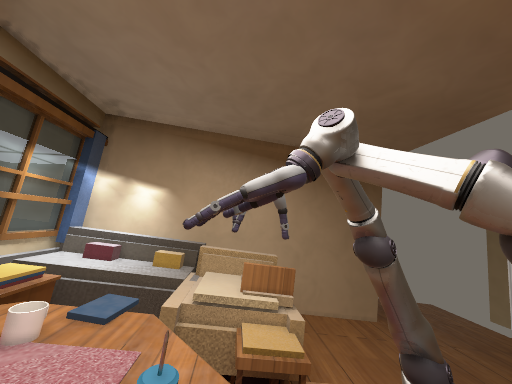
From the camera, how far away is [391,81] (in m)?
1.860

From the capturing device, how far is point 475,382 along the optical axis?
6.888 feet

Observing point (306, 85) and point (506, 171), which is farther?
point (306, 85)

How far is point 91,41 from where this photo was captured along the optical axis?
1886 millimetres

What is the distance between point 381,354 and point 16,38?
17.046ft

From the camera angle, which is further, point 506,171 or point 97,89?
point 97,89

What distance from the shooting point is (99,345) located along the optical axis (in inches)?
29.16

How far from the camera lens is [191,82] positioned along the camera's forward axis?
7.441 ft

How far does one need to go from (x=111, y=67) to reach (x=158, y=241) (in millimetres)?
2181

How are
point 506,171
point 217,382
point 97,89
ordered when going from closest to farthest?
point 506,171
point 217,382
point 97,89

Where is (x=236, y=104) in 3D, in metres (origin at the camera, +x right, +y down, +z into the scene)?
(-0.251, -1.126, 2.571)

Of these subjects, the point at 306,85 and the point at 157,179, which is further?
the point at 157,179

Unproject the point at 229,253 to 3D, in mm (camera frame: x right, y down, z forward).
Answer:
(-324, 751, 2440)

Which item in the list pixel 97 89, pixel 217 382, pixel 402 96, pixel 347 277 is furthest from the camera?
pixel 347 277

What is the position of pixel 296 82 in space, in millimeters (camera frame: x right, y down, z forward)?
(414, -1118, 2041)

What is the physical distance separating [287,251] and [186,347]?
267.5 cm

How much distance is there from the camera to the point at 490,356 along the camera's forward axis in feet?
8.842

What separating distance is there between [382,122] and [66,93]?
13.398 feet

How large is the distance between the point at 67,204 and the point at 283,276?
3.096 metres

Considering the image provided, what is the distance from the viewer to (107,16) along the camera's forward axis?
161.1 cm

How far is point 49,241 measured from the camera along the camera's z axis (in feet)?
8.813

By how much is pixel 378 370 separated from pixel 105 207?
411.5 cm

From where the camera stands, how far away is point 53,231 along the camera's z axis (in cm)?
265.5
